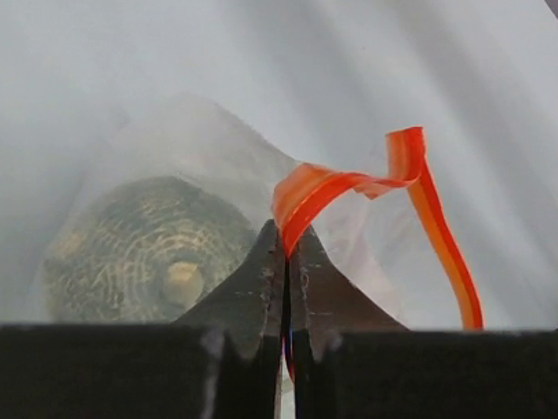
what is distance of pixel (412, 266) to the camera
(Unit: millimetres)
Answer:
The camera is 462 millimetres from pixel (412, 266).
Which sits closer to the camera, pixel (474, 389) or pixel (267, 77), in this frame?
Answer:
That's pixel (474, 389).
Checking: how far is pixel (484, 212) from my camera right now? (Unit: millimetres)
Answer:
Maybe 508 millimetres.
